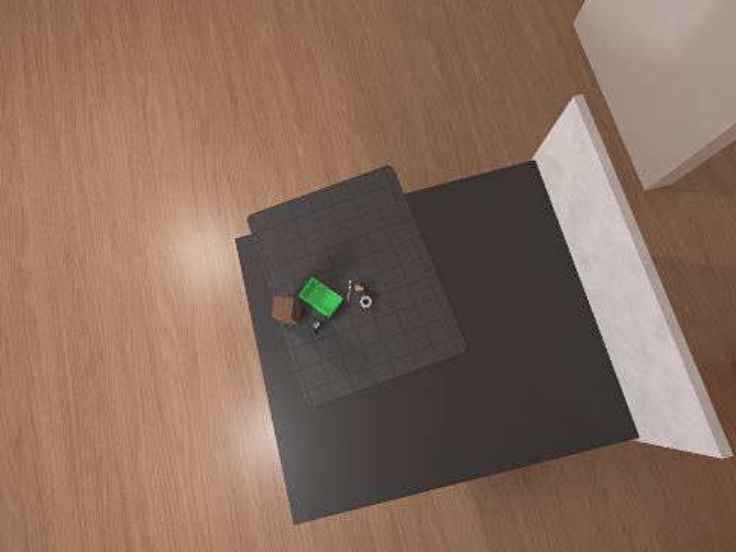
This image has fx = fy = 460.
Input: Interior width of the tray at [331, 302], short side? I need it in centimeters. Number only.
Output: 4.8
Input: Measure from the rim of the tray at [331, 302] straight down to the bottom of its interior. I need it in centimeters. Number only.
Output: 0.8
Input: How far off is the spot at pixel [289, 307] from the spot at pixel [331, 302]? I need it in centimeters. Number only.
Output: 13.8
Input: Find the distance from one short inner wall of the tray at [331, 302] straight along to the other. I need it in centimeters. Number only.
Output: 8.6
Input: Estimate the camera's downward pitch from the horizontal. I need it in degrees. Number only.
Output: 76
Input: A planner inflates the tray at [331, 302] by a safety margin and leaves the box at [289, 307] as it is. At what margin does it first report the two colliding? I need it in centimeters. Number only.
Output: 1.5
